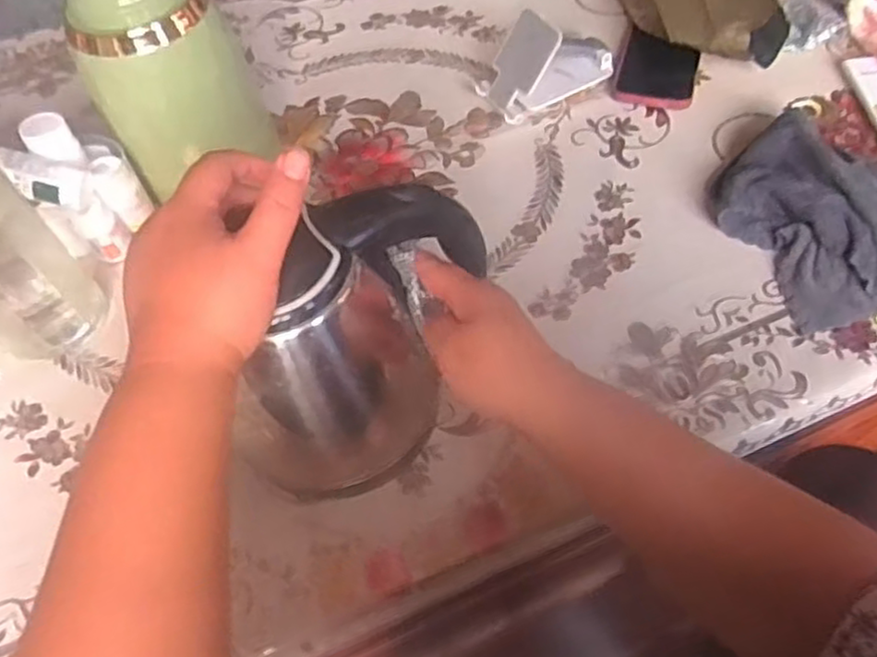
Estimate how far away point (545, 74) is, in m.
0.69
